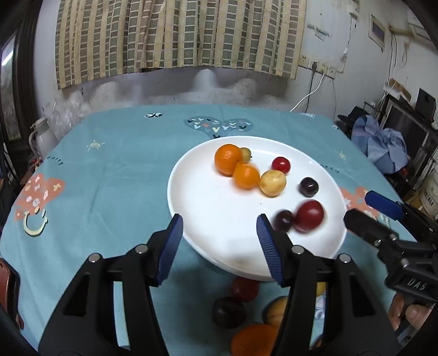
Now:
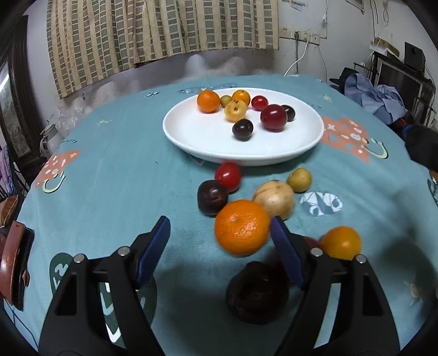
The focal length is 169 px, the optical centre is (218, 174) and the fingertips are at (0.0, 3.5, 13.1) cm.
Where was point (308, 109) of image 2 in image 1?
[330, 183]
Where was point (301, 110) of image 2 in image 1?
[323, 184]
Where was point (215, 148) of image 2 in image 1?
[231, 243]
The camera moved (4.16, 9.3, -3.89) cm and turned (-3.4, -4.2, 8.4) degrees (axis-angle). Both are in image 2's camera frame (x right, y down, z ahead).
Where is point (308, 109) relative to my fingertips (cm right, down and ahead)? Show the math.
Match in image 1: (330, 183)
Lens distortion: too large to triangulate
Depth ~ 25.9 cm
Right of the camera ~ 16.2 cm
Down from the camera ~ -11.6 cm
Offset = (right, down, depth) - fingertips = (16.2, -11.6, 25.9) - (0.0, 3.5, 13.1) = (16.2, -15.1, 12.8) cm
Would closing now pinch that exact spot? no
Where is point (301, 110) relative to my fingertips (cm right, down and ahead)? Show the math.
Match in image 1: (323, 184)
Lens distortion: too large to triangulate
Depth ~ 27.2 cm
Right of the camera ~ 15.5 cm
Down from the camera ~ -11.9 cm
Offset = (right, down, depth) - fingertips = (15.5, -11.9, 27.2) - (0.0, 3.5, 13.1) = (15.5, -15.4, 14.1) cm
Would closing now pinch that exact spot? no
